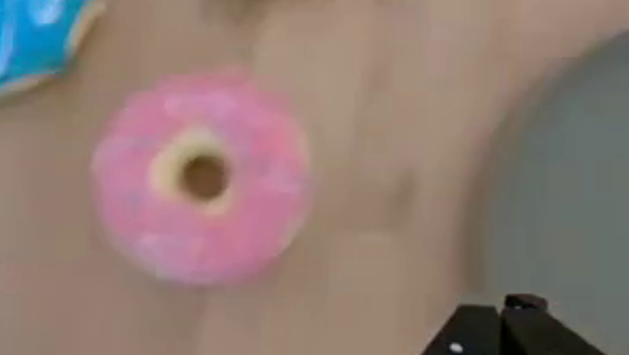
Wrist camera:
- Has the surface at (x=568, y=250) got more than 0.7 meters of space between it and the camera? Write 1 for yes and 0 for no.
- 0
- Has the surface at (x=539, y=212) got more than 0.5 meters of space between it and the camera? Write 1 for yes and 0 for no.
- 0
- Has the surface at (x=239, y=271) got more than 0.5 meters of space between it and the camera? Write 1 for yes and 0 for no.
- 0
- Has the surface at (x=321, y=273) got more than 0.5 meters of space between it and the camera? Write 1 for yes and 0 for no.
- 0
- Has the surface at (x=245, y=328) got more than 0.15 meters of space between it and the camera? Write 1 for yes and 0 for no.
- 1
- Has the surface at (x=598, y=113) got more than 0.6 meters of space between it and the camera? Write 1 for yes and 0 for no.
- 0
